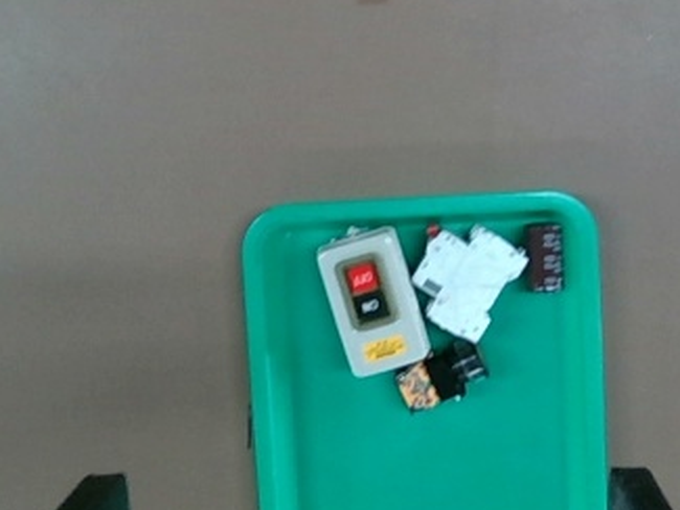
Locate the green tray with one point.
(427, 506)
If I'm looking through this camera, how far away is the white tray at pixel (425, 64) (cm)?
I can't answer that: there isn't a white tray in the photo.
